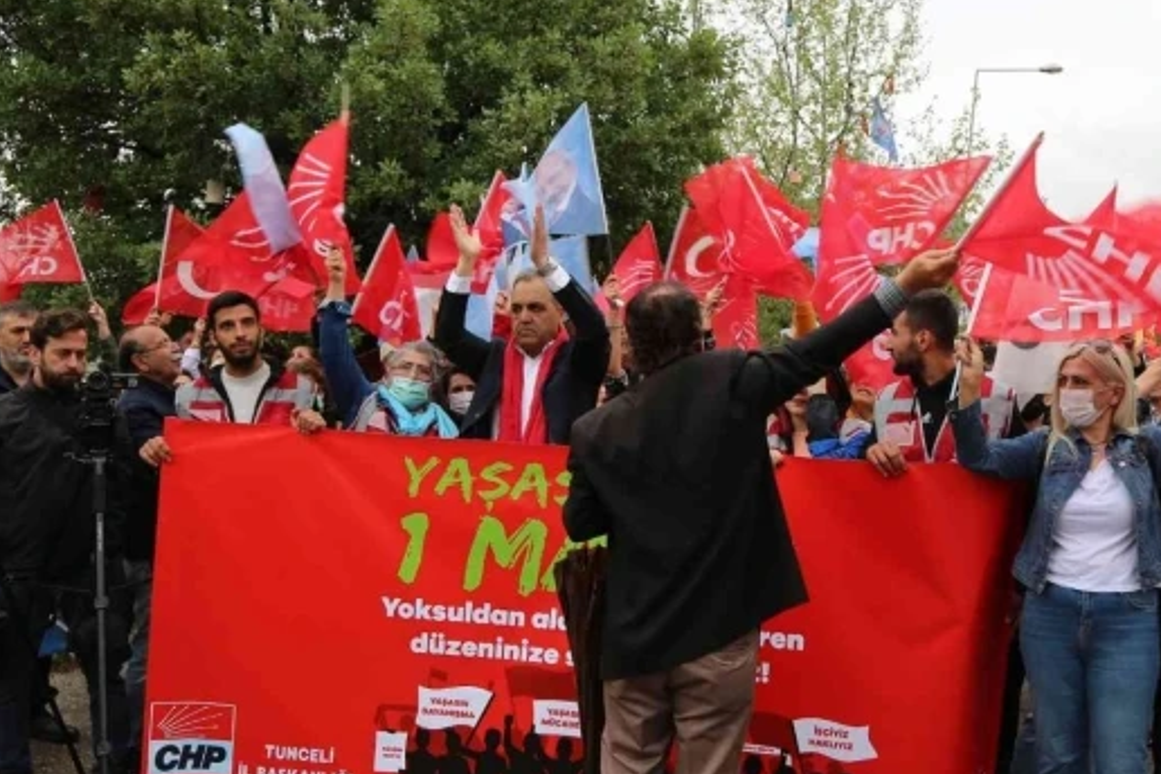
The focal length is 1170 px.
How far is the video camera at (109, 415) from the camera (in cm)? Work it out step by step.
Endpoints: (105, 366), (102, 450)
Real size ≈ 30.8 cm
Size in pixels = √((105 - 102)² + (450 - 366)²) = 84 px
Depth = focal length × real size / size in pixels = 1170 × 30.8 / 84 = 429.0 cm
